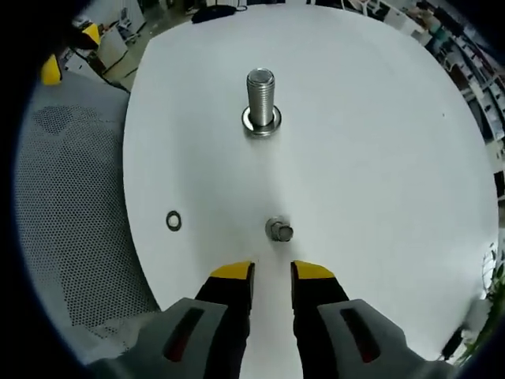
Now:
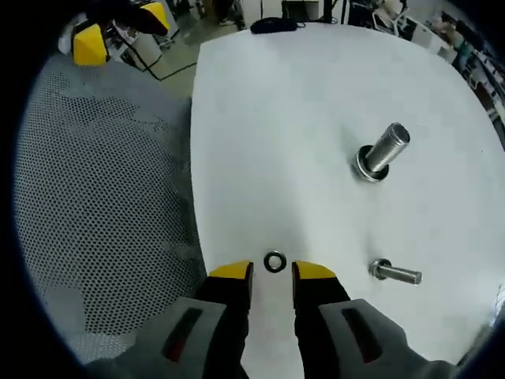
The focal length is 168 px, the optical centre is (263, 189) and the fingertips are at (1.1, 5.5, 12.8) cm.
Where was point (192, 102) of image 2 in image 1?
[131, 96]
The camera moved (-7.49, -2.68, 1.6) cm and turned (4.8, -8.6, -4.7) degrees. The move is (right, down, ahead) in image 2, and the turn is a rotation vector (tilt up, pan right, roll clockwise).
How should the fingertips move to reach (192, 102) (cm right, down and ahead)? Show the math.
Match in image 1: (131, 96)
Lens distortion: too large to triangulate
Depth by eye ≈ 21.8 cm
Right of the camera ≈ -11.2 cm
Down from the camera ≈ -13.6 cm
Offset = (right, down, depth) - fingertips = (-11.2, -13.6, 21.8) - (1.1, 5.5, 12.8) = (-12.3, -19.1, 9.0) cm
Would closing now pinch that exact spot? no
